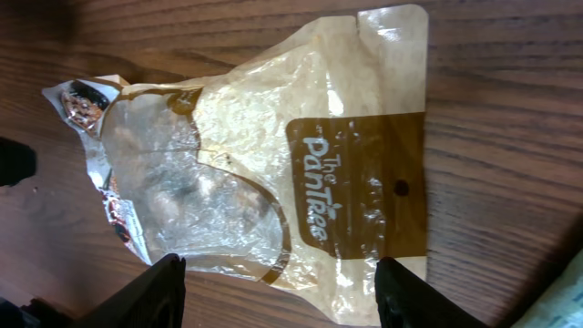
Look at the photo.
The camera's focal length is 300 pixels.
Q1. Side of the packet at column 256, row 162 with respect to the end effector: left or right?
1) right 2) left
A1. 2)

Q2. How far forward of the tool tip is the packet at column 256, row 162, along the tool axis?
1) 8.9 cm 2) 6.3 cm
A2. 2)

